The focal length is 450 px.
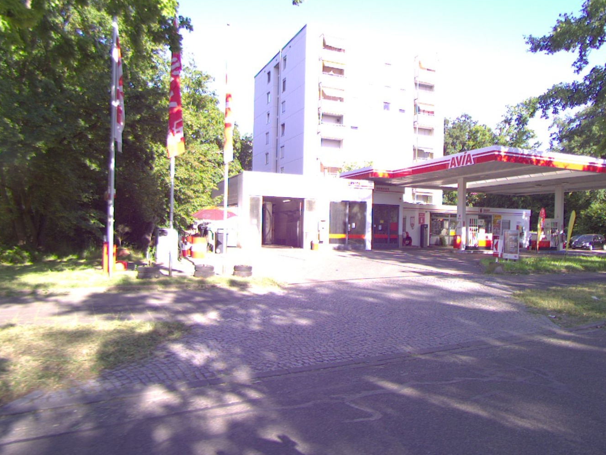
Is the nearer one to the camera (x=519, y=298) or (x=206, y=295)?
(x=206, y=295)

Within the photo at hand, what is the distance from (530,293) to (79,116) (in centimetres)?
1343

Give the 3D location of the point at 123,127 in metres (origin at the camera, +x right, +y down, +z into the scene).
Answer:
(-5.23, -2.80, 13.20)

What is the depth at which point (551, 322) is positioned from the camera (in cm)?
851

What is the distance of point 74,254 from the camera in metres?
17.3

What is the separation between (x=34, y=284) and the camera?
10.1m

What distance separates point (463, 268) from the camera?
17471mm

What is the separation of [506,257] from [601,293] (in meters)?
9.09

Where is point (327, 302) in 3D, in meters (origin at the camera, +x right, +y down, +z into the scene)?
(0.54, 1.58, 9.81)

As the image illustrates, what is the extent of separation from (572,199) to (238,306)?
6827 centimetres

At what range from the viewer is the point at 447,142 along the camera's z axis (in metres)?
78.9

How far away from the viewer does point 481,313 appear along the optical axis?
9151 mm

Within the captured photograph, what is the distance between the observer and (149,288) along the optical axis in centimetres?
1074

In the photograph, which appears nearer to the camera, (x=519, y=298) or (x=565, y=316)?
(x=565, y=316)

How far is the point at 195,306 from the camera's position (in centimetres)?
894

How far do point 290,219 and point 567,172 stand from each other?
1804 centimetres

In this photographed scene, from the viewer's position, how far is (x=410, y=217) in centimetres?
3481

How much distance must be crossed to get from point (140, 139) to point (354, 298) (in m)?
9.76

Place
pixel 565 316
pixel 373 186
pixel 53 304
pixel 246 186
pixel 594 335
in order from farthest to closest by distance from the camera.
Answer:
1. pixel 373 186
2. pixel 246 186
3. pixel 565 316
4. pixel 53 304
5. pixel 594 335

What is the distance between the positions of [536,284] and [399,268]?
4.77 metres

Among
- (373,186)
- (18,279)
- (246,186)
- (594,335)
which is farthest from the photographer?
(373,186)

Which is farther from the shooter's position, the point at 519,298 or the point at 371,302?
the point at 519,298

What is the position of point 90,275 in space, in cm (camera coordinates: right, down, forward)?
(-539, 117, 1146)
